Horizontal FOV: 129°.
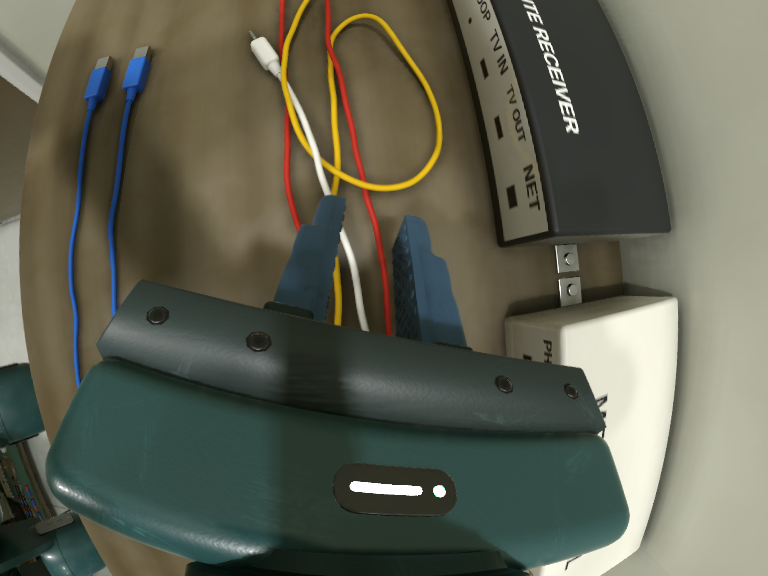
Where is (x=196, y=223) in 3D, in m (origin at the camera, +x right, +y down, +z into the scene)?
(-0.118, -0.040, 0.190)

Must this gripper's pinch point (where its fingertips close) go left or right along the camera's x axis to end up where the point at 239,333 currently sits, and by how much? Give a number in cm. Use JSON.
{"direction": "left", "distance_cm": 2.0}

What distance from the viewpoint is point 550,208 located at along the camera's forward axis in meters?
0.17

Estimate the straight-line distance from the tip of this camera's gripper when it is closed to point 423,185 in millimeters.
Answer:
85

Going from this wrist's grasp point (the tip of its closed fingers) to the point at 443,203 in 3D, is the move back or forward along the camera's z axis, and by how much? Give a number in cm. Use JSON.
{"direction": "forward", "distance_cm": 7.1}

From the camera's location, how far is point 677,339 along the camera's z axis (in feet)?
0.62

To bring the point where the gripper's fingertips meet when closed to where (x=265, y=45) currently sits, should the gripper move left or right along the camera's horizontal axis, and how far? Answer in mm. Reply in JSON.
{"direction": "left", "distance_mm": 76}

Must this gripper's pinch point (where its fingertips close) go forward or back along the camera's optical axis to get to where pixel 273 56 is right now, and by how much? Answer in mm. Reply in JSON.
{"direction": "forward", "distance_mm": 36}

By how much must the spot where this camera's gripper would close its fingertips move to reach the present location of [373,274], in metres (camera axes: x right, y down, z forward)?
(0.000, 0.020, 0.062)

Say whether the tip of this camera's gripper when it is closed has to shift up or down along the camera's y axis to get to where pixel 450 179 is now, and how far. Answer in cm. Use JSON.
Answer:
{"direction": "up", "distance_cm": 4.6}

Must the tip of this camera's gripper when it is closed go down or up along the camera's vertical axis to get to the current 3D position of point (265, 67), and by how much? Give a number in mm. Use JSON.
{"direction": "up", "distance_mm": 123}

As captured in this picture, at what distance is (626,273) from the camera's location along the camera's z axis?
0.832ft

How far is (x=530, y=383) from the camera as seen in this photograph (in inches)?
2.77

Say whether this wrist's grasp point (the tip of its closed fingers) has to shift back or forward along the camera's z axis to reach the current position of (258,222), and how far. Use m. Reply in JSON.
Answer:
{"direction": "forward", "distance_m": 0.048}

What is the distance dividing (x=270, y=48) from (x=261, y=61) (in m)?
0.01

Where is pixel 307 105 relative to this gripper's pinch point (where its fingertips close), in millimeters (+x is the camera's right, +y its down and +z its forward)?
(-45, -94, 53)

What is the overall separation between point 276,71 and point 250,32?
4.7 centimetres

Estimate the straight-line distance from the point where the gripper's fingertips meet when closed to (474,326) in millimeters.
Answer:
115

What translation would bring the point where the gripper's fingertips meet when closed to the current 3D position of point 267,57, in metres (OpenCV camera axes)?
(-0.073, -0.128, 0.035)
